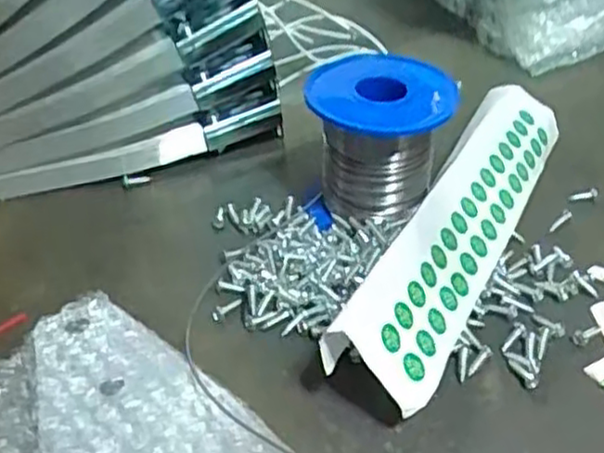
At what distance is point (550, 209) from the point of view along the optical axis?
345 millimetres

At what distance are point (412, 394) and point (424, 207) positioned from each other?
0.272 feet

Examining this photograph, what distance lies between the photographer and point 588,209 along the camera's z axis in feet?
1.15

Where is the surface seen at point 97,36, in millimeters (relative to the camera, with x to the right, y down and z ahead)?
(-92, -86, 330)

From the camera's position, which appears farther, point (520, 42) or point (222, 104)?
point (520, 42)

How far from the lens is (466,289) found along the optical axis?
11.26 inches

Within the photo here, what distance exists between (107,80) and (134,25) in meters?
0.03

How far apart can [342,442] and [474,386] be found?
0.05 metres

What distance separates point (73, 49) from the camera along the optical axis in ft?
1.08

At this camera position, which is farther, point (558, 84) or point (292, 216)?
point (558, 84)

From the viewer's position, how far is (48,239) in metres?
0.34

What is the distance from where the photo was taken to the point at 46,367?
0.25 meters

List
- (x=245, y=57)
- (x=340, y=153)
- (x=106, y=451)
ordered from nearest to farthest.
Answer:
(x=106, y=451)
(x=340, y=153)
(x=245, y=57)

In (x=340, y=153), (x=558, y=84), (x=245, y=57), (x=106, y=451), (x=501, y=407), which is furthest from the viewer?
(x=558, y=84)

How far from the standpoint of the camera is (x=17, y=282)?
318 mm

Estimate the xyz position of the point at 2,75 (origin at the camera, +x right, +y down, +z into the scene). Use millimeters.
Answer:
(-135, -68, 331)

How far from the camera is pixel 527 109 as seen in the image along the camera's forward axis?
0.38 m

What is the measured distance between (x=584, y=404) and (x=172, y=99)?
232 mm

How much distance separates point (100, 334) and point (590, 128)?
0.985 feet

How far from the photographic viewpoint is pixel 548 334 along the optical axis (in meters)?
0.28

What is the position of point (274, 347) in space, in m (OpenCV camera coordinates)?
(-0.011, 0.047, 0.283)

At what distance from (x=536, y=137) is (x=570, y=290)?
0.10m

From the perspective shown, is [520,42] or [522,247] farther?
[520,42]
